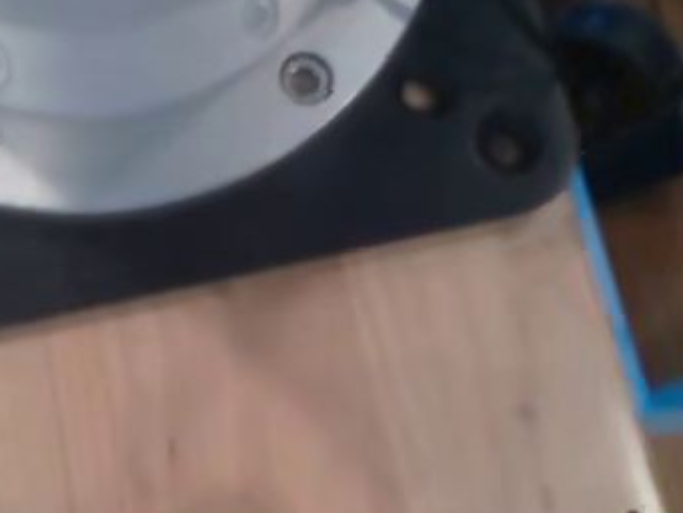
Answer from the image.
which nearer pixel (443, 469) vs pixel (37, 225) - pixel (37, 225)
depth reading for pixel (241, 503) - 199 mm
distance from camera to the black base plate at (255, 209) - 182 mm
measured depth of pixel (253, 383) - 203 mm
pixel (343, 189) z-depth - 197 mm
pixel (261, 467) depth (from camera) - 201 mm
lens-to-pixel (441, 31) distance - 195 mm
